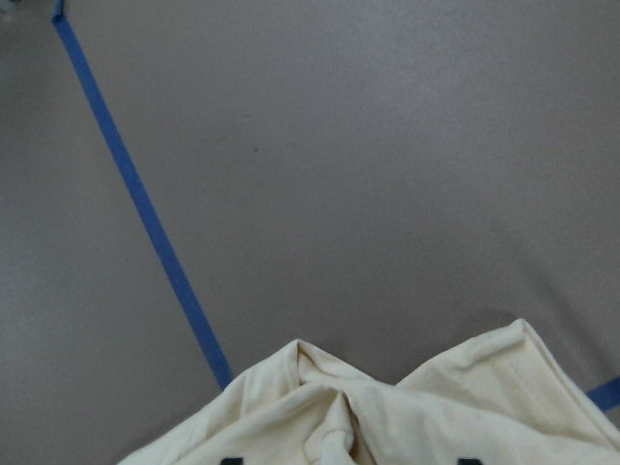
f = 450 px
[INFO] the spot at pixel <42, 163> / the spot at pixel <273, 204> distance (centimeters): 15.9
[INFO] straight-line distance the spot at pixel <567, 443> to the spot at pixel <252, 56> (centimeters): 24.6
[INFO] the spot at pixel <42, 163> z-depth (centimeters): 28.5
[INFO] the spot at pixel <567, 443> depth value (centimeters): 18.6
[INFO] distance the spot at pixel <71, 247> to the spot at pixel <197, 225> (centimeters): 8.3
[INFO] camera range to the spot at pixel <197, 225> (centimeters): 25.2
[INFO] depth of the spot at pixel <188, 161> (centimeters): 25.9
